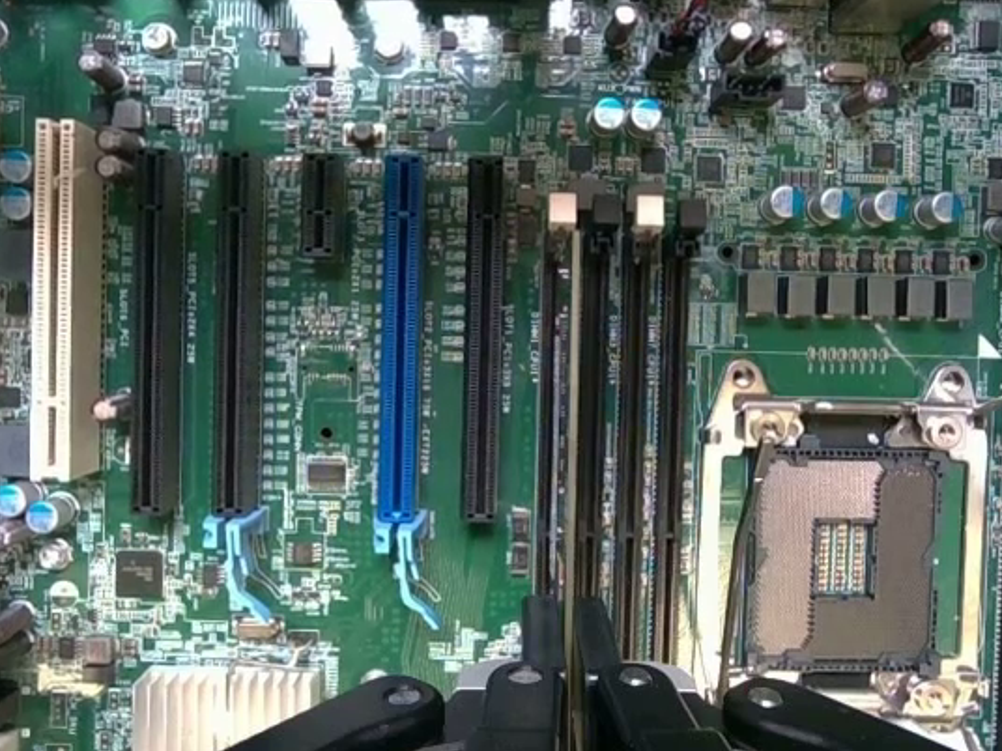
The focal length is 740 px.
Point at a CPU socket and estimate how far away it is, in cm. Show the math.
Location: (842, 552)
Endpoints: (838, 671), (849, 455)
Span in pixels = sqrt((849 - 838)^2 + (671 - 455)^2) = 216 px
True span ≈ 5.7 cm
Distance = focal length * true span / span in pixels = 740 * 5.7 / 216 = 19.5 cm
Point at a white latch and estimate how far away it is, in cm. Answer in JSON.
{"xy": [559, 210], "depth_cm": 17.1}
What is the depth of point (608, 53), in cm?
19.0
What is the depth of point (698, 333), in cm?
19.1
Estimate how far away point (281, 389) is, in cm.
18.9
